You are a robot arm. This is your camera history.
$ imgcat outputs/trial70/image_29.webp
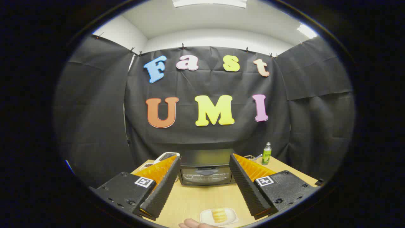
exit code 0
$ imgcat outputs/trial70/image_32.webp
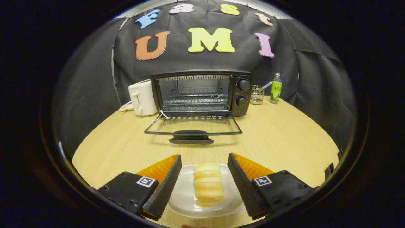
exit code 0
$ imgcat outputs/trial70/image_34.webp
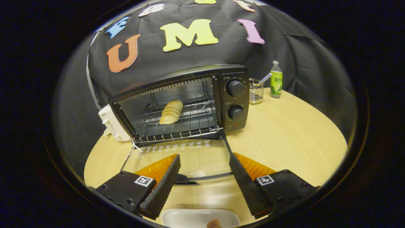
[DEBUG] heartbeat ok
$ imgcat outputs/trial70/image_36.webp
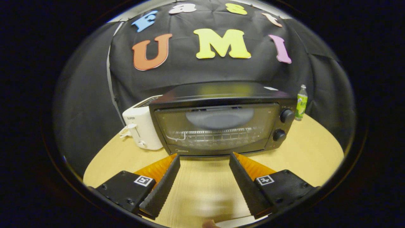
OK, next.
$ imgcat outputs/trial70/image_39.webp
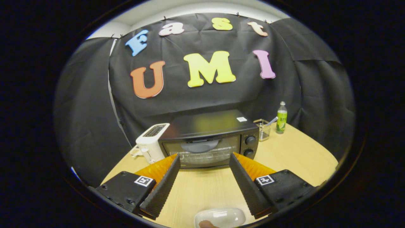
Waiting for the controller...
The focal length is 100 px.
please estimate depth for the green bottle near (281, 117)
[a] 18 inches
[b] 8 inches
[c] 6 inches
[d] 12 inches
[a] 18 inches
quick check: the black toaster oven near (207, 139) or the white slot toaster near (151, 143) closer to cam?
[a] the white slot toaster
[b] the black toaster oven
[b] the black toaster oven
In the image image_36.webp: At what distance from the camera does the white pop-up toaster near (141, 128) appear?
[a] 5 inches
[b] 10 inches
[b] 10 inches
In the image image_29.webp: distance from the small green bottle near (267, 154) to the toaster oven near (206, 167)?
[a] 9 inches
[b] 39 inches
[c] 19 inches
[c] 19 inches
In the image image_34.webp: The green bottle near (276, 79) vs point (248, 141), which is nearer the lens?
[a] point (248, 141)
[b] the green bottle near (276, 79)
[a] point (248, 141)
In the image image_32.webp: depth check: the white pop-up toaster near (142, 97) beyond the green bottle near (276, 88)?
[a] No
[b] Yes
[a] No
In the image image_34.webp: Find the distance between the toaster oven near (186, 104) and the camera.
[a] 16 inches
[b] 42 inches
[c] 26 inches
[a] 16 inches
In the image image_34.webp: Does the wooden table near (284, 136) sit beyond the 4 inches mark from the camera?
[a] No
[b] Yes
[b] Yes
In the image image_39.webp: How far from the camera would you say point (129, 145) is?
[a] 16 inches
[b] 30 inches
[b] 30 inches
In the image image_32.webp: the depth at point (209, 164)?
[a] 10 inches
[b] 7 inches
[b] 7 inches
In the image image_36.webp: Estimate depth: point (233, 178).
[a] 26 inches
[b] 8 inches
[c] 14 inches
[b] 8 inches
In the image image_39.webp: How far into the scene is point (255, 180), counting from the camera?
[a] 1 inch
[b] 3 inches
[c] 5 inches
[b] 3 inches
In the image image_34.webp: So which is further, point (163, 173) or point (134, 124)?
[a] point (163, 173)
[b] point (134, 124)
[b] point (134, 124)
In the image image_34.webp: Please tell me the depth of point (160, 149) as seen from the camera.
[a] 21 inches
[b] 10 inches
[b] 10 inches
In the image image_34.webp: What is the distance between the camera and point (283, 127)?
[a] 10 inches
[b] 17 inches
[a] 10 inches
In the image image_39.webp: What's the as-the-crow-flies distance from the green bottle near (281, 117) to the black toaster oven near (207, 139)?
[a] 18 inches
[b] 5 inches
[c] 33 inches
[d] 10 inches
[a] 18 inches
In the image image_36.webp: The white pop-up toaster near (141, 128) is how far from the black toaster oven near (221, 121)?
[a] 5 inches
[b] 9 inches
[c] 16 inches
[b] 9 inches
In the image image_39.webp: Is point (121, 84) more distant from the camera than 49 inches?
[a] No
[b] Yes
[a] No
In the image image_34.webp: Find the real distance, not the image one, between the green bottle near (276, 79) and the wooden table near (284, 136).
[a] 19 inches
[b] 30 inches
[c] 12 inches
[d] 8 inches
[c] 12 inches
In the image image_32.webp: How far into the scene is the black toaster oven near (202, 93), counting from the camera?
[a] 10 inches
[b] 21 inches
[b] 21 inches
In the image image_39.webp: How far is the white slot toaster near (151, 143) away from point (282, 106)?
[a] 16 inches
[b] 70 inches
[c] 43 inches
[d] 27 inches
[d] 27 inches
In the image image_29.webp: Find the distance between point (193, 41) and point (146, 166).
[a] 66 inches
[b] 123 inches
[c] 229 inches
[a] 66 inches
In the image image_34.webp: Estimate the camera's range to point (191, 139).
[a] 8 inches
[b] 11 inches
[b] 11 inches
